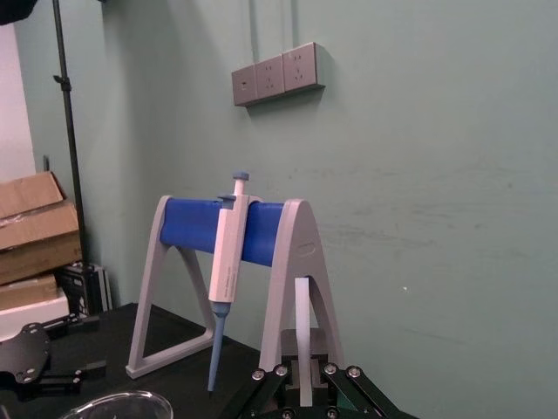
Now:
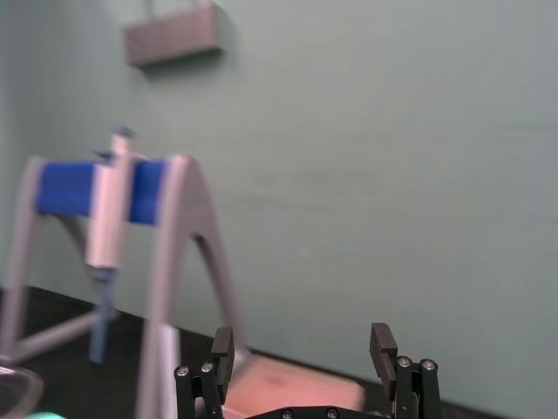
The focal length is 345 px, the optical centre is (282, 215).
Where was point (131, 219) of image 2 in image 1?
[246, 258]
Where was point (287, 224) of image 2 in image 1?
[388, 257]
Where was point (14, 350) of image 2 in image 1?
[139, 364]
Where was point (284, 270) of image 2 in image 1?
[384, 305]
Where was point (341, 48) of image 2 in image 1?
[449, 74]
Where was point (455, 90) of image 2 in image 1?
out of view
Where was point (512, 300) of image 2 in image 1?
out of view
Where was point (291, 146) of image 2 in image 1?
[393, 177]
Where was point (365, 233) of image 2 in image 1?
[479, 271]
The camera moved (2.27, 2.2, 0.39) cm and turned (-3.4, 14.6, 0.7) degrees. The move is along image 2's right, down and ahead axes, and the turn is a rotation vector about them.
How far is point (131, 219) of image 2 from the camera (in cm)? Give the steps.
Same point in image 1: (246, 258)
Lens distortion: small
Without the rotation = (246, 258) rotated by (3.4, -14.6, -0.7) degrees = (154, 240)
Parallax in x = 154 − 131 = 23 px
Pixels from centre = 154 − 282 = -128 px
Depth = (focal length × move right − pixels from centre × move ahead) ÷ parallax = (345 × 2.27 − (-128) × 0.39) ÷ 23 = (783.15 − (-49.92)) ÷ 23 = 833.07 ÷ 23 = 36.2 cm
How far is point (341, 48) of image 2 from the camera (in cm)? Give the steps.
Same point in image 1: (449, 74)
Lens distortion: small
Without the rotation = (449, 74) rotated by (3.4, -14.6, -0.7) degrees = (352, 61)
Parallax in y = 61 − 48 = 13 px
Pixels from centre = 61 − 215 = -154 px
Depth = (focal length × move down − pixels from centre × move ahead) ÷ parallax = (345 × 2.2 − (-154) × 0.39) ÷ 13 = (759 − (-60.06)) ÷ 13 = 819.06 ÷ 13 = 63.0 cm
